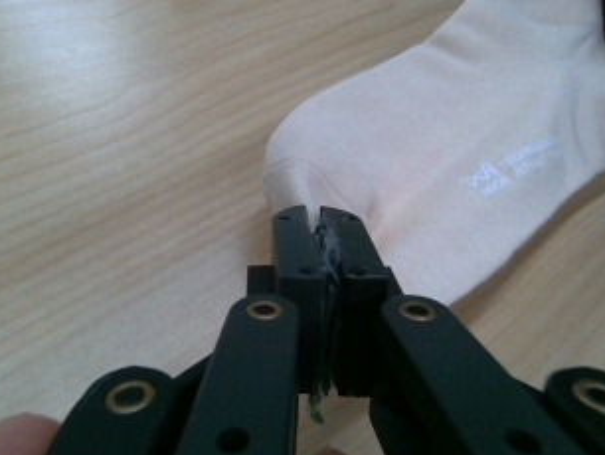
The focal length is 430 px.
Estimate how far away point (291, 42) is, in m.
0.202
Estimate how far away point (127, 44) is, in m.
0.184
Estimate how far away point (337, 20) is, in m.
0.217
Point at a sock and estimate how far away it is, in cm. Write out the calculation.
Location: (453, 143)
Opposite edges: (398, 56), (537, 226)
Apparent span = √((537 − 398)² + (226 − 56)²) = 220 px
Real span ≈ 8.2 cm
Depth = focal length × real span / apparent span = 430 × 8.2 / 220 = 16.0 cm
